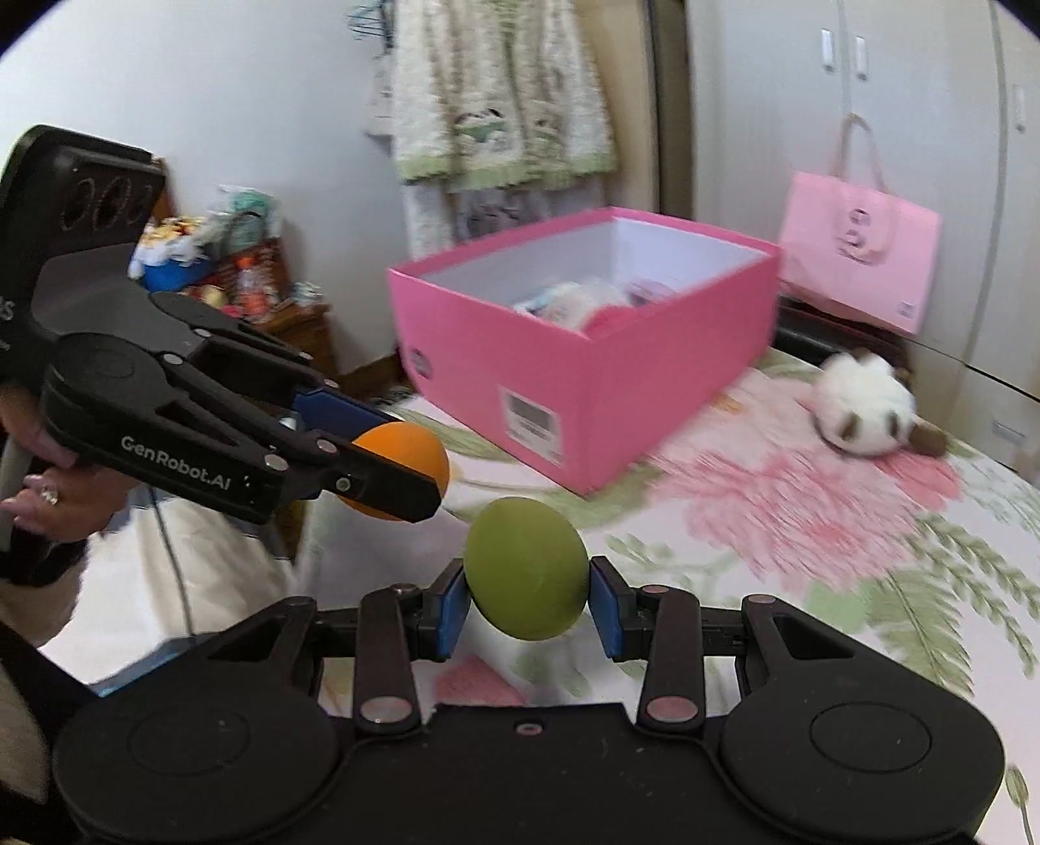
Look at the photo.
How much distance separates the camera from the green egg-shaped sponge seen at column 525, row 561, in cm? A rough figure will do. It's about 12 cm away.
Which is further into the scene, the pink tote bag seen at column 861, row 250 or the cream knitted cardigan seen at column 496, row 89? That's the cream knitted cardigan.
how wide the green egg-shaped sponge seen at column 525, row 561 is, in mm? 34 mm wide.
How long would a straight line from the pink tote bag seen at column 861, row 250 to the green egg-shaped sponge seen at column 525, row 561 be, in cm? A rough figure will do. About 93 cm.
